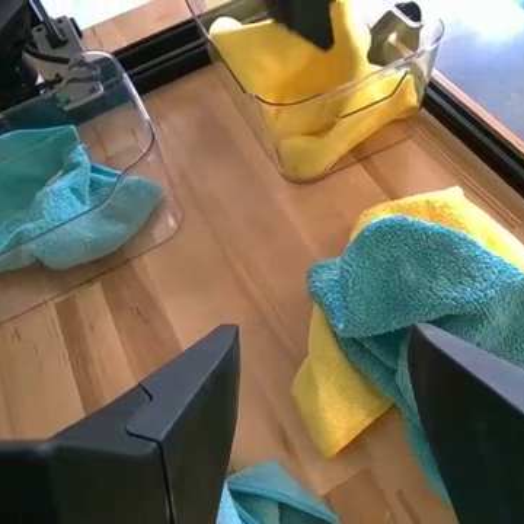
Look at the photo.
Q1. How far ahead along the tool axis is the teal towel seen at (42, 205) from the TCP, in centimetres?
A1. Close to 30.5 cm.

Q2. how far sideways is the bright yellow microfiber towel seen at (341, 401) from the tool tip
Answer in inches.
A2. Estimate: 1.0 in right.

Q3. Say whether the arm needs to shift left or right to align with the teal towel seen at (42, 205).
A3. My answer: left.

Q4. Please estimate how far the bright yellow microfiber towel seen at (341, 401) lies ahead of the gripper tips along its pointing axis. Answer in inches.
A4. 6.8 in in the pointing direction.

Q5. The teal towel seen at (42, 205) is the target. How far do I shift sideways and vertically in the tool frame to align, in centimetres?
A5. Move the gripper 22.6 cm left and 4.2 cm down.

